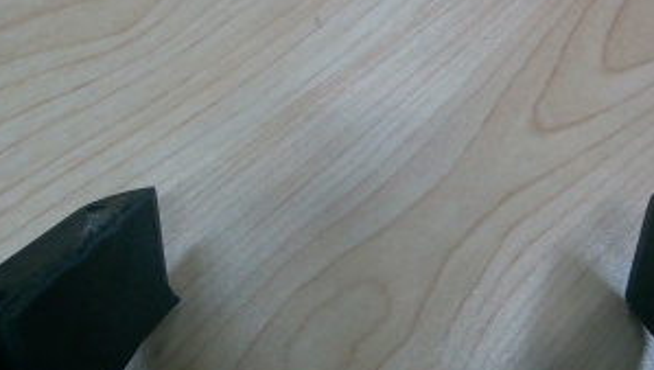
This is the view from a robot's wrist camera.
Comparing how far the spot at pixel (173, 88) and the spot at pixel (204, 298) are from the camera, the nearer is the spot at pixel (204, 298).
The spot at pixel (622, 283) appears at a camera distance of 9cm.
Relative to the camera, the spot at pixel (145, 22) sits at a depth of 13cm.
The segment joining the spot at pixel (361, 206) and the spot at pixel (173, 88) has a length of 5cm.
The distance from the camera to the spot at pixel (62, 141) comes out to 11cm.
